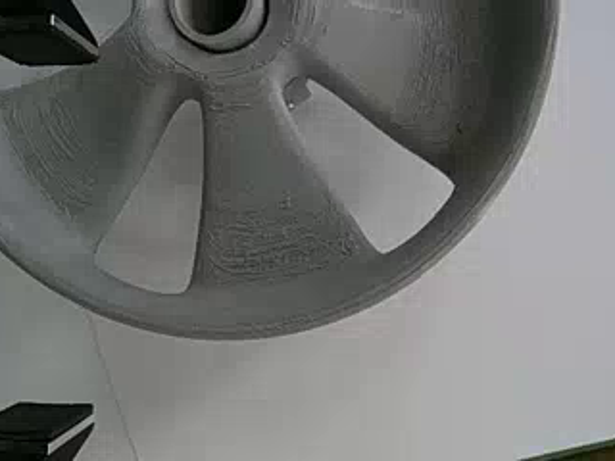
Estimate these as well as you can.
Question: Distance of the wheel near [254, 210] from the lens? Reply in plain English.
Answer: The depth is 188 millimetres.

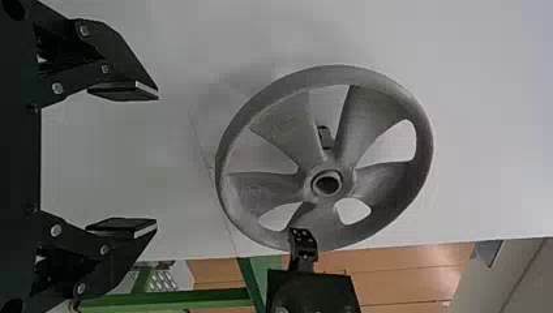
Question: Distance of the surface at [471, 279] from the lens? Reply in plain English.
Answer: The depth is 1761 millimetres.

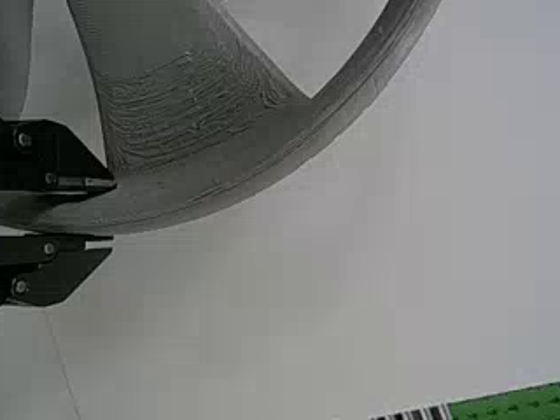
Question: Distance of the surface at [14, 384] from the lens? Reply in plain English.
Answer: The depth is 289 millimetres.

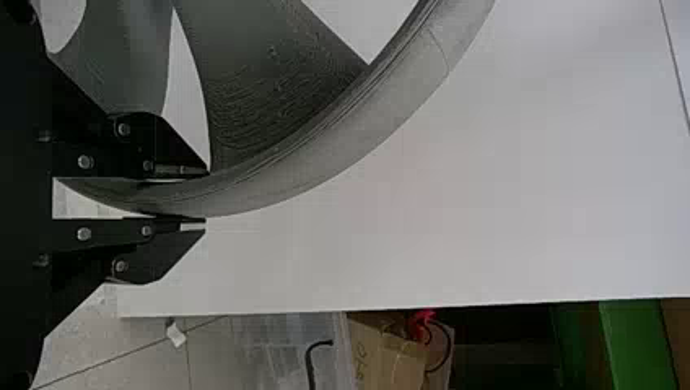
Question: Distance of the cardboard box near [388, 355] from the lens? Reply in plain English.
Answer: The depth is 730 millimetres.

